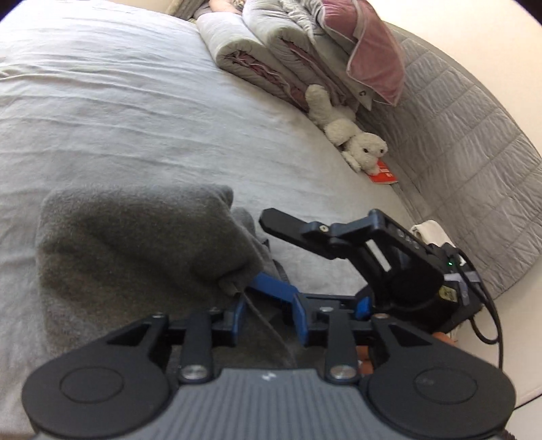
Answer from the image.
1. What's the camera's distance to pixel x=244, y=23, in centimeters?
68.0 cm
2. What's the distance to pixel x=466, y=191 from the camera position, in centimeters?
68.3 cm
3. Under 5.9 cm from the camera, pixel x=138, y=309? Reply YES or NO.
NO
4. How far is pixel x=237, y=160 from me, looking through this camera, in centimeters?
35.3 cm
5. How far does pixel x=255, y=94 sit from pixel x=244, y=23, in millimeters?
418 mm
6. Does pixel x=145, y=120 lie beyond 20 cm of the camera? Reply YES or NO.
YES
